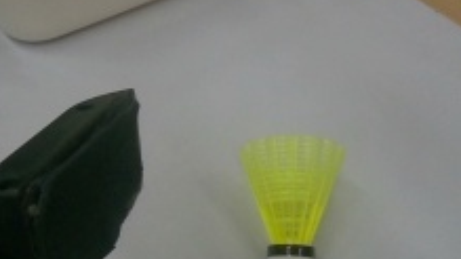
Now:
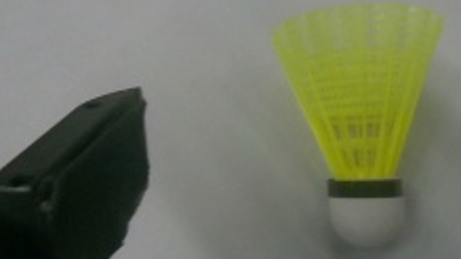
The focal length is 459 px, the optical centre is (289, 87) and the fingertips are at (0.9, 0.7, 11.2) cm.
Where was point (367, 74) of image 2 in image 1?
[297, 177]
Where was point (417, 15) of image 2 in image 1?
[329, 145]
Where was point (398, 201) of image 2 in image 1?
out of view
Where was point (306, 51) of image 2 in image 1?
[261, 160]
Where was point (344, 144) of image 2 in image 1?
[280, 221]
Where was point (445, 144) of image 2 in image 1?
[346, 231]
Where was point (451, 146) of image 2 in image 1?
[351, 232]
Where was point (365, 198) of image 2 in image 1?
[291, 256]
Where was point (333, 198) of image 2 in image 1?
[270, 257]
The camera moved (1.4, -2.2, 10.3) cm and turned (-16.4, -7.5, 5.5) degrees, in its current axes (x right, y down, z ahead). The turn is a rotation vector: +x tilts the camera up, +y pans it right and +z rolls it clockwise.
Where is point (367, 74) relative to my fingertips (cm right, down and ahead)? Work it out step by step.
In image 1: (297, 177)
Lens distortion: small
Corrected for the turn = (297, 177) rotated by (16.4, 7.5, -5.5) degrees = (360, 41)
Parallax in y = 41 - 74 = -33 px
Pixels from centre = 41 - 87 = -46 px
Depth = (focal length · move down - pixels from centre · move ahead) / parallax = (459 · (-2.2) - (-46) · 10.3) / (-33) = (-1009.8 - (-473.8)) / (-33) = -536 / (-33) = 16.2 cm
Right of the camera = (x - centre x) · depth / focal length = (367 - 289) · 16.2 / 459 = 2.8 cm
Down from the camera = (y - centre y) · depth / focal length = (74 - 87) · 16.2 / 459 = -0.5 cm
Offset = (right, down, depth) - fingertips = (2.8, -0.5, 16.2) - (0.9, 0.7, 11.2) = (1.9, -1.2, 5.0) cm
Between the fingers? no
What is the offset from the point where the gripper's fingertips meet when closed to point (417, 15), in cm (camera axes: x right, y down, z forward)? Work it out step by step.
In image 1: (329, 145)
Lens distortion: small
Corrected for the turn = (329, 145) rotated by (16.4, 7.5, -5.5) degrees = (390, 5)
Parallax in x = 390 - 417 = -27 px
Pixels from centre = 390 - 289 = 101 px
Depth = (focal length · move right - pixels from centre · move ahead) / parallax = (459 · 1.4 - 101 · 10.3) / (-27) = (642.6 - 1040.3) / (-27) = -397.7 / (-27) = 14.7 cm
Right of the camera = (x - centre x) · depth / focal length = (417 - 289) · 14.7 / 459 = 4.1 cm
Down from the camera = (y - centre y) · depth / focal length = (15 - 87) · 14.7 / 459 = -2.3 cm
Offset = (right, down, depth) - fingertips = (4.1, -2.3, 14.7) - (0.9, 0.7, 11.2) = (3.2, -3.0, 3.5) cm
Between the fingers? no
